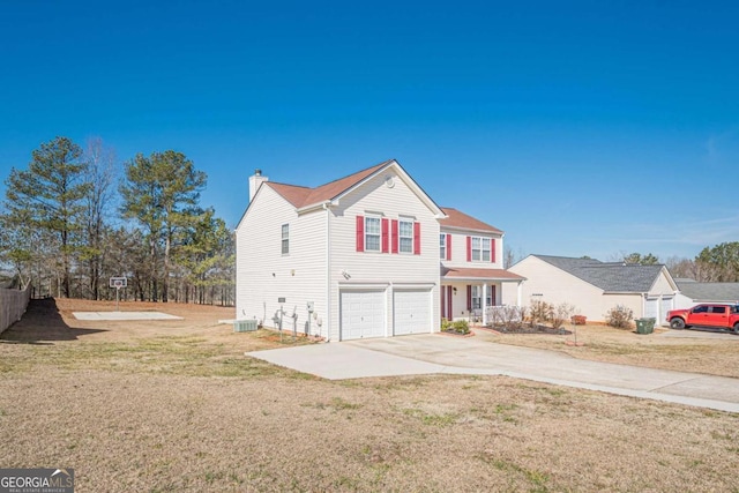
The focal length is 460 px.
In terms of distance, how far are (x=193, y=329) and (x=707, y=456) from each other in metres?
20.8

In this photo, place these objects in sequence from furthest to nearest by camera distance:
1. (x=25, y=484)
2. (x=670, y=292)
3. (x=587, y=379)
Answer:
(x=670, y=292) → (x=587, y=379) → (x=25, y=484)

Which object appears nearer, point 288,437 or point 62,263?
point 288,437

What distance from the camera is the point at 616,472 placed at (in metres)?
5.26

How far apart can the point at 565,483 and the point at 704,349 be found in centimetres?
1642

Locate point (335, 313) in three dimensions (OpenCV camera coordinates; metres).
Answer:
(-1.32, 2.59, 17.84)

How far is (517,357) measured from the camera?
14430 millimetres

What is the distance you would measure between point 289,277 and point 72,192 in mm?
25046

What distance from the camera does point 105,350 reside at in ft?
46.6

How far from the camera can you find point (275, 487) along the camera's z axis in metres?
4.66

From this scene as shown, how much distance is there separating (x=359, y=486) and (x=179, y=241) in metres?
39.1

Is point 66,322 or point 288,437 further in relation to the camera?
point 66,322

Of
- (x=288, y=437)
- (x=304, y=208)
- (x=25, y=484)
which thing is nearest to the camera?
(x=25, y=484)

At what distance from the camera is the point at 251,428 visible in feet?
21.2

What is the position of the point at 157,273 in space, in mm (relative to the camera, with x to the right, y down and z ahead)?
(-18278, 2291, 39844)

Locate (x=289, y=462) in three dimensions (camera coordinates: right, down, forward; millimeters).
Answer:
(-920, 2476, 5297)

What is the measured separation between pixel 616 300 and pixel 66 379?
29005 mm

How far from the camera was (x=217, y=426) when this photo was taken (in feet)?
21.3

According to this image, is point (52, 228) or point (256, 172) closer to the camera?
point (256, 172)

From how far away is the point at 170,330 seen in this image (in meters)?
21.5

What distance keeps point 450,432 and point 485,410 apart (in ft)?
4.98

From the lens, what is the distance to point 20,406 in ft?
22.8

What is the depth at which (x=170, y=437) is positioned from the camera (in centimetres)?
597
